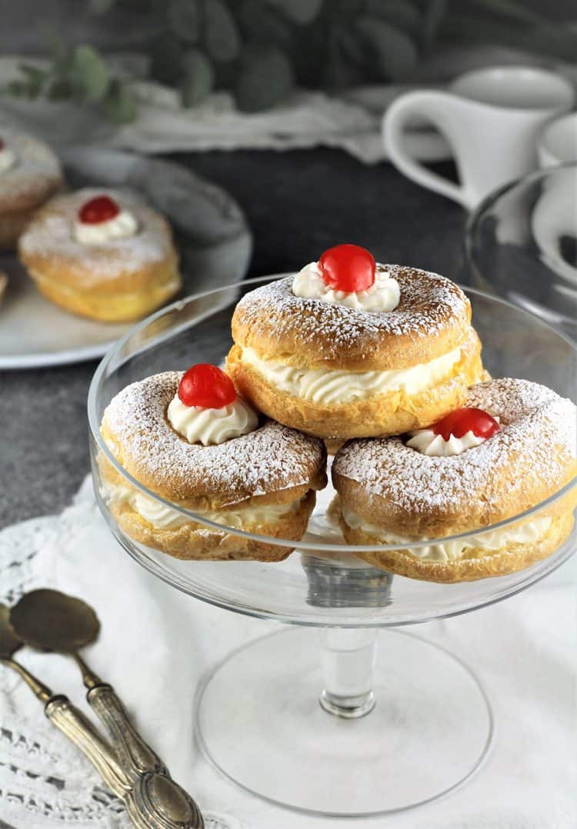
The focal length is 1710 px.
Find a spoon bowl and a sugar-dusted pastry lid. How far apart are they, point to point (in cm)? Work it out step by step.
Spoon bowl: at (54, 622), depth ≈ 64.9 cm
Sugar-dusted pastry lid: at (353, 327), depth ≈ 52.2 cm
Gap across the image ≈ 15.2 cm
Depth gap = 64.9 − 52.2 = 12.7 cm
Straight-line distance = √(gap across the image² + depth gap²) = √(15.2² + 12.7²) = 19.8 cm
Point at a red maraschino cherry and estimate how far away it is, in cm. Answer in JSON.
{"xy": [467, 424], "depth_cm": 53.0}
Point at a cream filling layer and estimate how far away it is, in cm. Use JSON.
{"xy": [351, 381], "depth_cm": 52.4}
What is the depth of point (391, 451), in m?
0.527
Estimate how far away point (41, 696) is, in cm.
61.6
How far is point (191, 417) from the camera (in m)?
0.540
